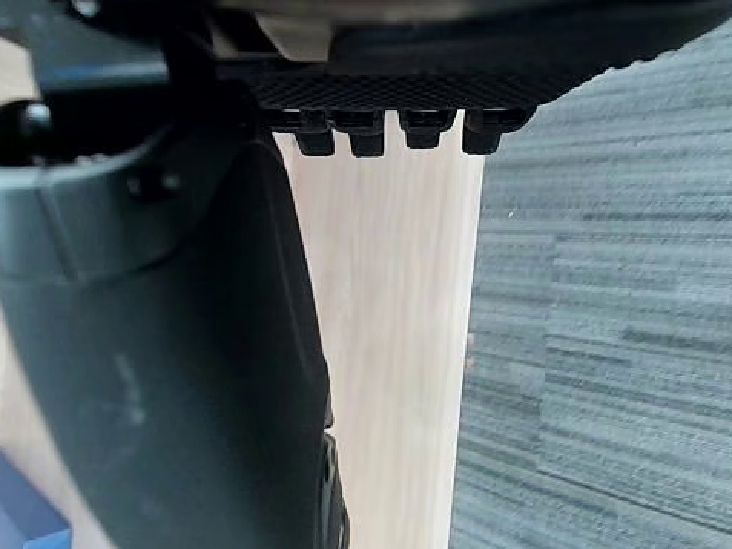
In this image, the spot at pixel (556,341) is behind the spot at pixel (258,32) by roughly 54.7 cm.
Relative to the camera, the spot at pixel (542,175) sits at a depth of 62.5 cm.
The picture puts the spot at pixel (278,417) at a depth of 6.6 cm.
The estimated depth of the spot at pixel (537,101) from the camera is 8.7 cm.
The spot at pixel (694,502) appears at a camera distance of 49.6 cm.
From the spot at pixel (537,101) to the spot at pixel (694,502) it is 59.9 cm.
